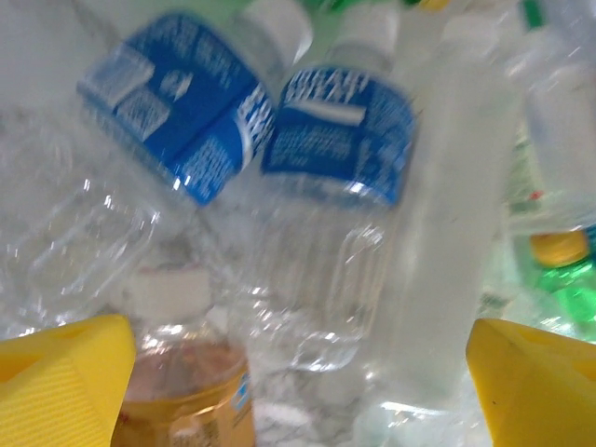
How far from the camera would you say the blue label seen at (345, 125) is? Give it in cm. Approximately 14.4 cm.
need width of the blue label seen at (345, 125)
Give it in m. Best guess: 0.061 m.
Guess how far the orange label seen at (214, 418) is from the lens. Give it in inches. It's about 5.2 in away.
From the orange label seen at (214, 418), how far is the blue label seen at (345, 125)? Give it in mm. They're about 122 mm apart.
